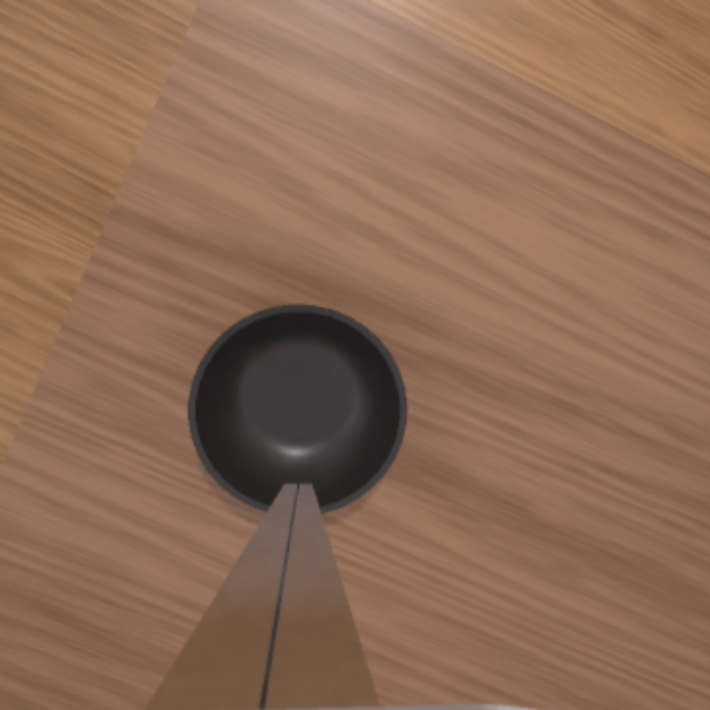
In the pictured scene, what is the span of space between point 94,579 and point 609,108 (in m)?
0.32

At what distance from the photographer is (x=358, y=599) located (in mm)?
278

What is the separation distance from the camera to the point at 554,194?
24.1 cm

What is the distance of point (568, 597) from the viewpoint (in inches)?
11.24

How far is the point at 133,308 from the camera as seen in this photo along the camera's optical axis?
239 millimetres

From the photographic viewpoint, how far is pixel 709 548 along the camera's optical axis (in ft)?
0.94

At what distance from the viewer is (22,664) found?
0.896ft

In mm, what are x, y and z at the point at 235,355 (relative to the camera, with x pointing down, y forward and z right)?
(-1, 233, -51)

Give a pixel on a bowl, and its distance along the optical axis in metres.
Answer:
[298,407], 0.250 metres

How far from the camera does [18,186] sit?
22.5 cm

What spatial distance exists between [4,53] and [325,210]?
0.489 ft

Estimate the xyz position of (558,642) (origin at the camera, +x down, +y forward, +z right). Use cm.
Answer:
(13.9, 29.1, 9.9)

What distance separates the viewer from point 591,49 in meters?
0.23
